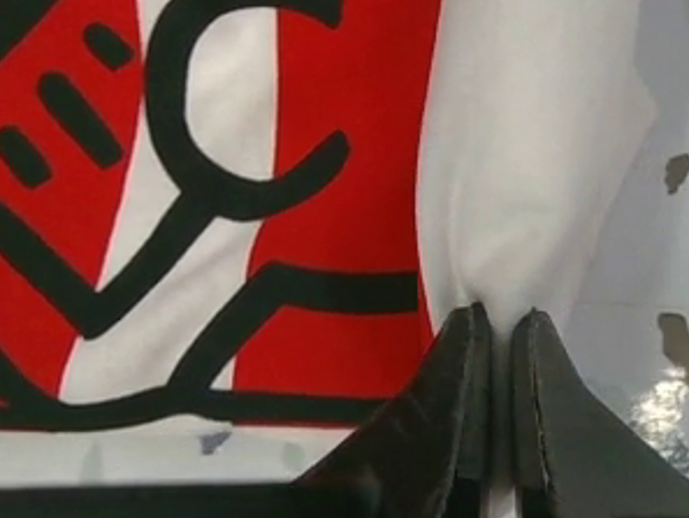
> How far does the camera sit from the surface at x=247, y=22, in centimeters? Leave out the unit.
18.0
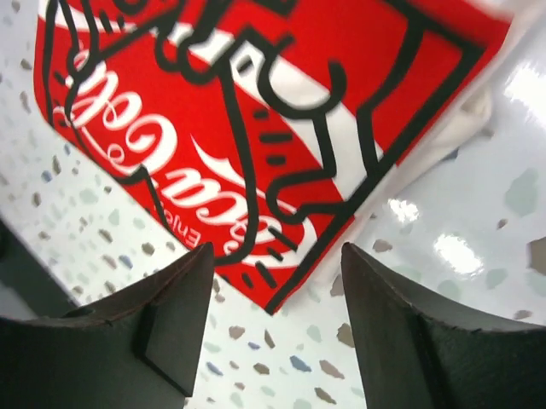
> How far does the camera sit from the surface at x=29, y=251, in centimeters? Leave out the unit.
41.9
